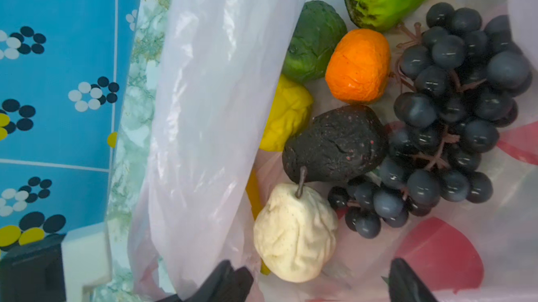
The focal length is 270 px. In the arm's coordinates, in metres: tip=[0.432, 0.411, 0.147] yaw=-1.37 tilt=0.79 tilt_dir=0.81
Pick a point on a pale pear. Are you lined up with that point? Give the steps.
Pale pear: at (294, 232)
Spot straight below the gripper: (378, 225)
Offset right in the picture ~ -0.045 m
Offset up in the picture ~ -0.003 m
Picture right, in the arm's axes = (cos(yaw), sin(yaw)) = (cos(-1.37), sin(-1.37)) = (0.199, -0.980)
Picture up, in the arm's axes = (-sin(yaw), cos(yaw)) = (0.980, 0.199)
Move = offset right * picture right + offset up * picture up = -0.045 * (0.199, -0.980) + (-0.003) * (0.980, 0.199) = (-0.012, 0.044) m
Target = tip + move = (0.432, 0.411) + (-0.012, 0.044) = (0.420, 0.455) m
Distance to move = sqrt((-0.012)**2 + 0.044**2) = 0.046 m
Lined up (within 0.02 m)? 0.046 >= 0.02, so no
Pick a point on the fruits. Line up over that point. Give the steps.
Fruits: at (357, 66)
Spot straight below the gripper: (378, 225)
Offset right in the picture ~ -0.004 m
Offset up in the picture ~ 0.098 m
Picture right, in the arm's axes = (cos(yaw), sin(yaw)) = (cos(-1.37), sin(-1.37)) = (0.199, -0.980)
Picture up, in the arm's axes = (-sin(yaw), cos(yaw)) = (0.980, 0.199)
Move = offset right * picture right + offset up * picture up = -0.004 * (0.199, -0.980) + 0.098 * (0.980, 0.199) = (0.095, 0.023) m
Target = tip + move = (0.432, 0.411) + (0.095, 0.023) = (0.527, 0.434) m
Distance to move = sqrt(0.095**2 + 0.023**2) = 0.098 m
Lined up before the move (within 0.02 m)? 0.098 >= 0.02, so no
